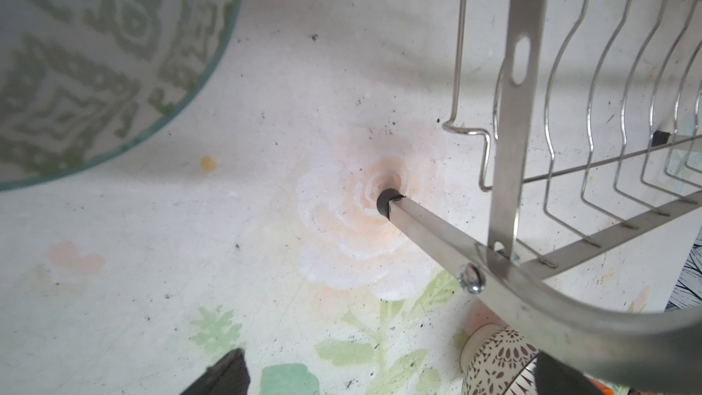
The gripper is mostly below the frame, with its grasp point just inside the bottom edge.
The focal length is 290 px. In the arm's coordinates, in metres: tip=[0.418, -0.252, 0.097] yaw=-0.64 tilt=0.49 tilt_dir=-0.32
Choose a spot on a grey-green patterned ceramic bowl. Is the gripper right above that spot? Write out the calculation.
Grey-green patterned ceramic bowl: pixel (107, 24)
Going straight down, the gripper lands at: (321, 253)
Gap right in the image ≈ -0.065 m
Gap up in the image ≈ 0.097 m
Image right, in the arm's axes = (cos(yaw), sin(yaw)) = (cos(-0.64), sin(-0.64)) = (0.802, -0.597)
Image up, in the arm's axes = (-sin(yaw), cos(yaw)) = (0.597, 0.802)
Move = gap right × image right + gap up × image up = -0.065 × (0.802, -0.597) + 0.097 × (0.597, 0.802) = (0.006, 0.117) m
Target = tip + move = (0.418, -0.252) + (0.006, 0.117) = (0.424, -0.135) m
Distance to move = √(0.006² + 0.117²) = 0.117 m
Lined up (within 0.02 m)? 0.117 ≥ 0.02, so no
